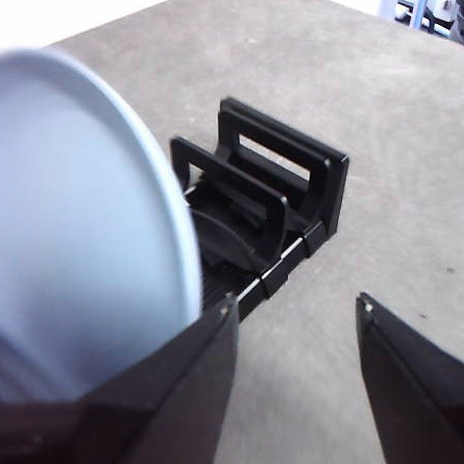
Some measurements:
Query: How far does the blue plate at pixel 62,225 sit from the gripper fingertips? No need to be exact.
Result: 16 cm
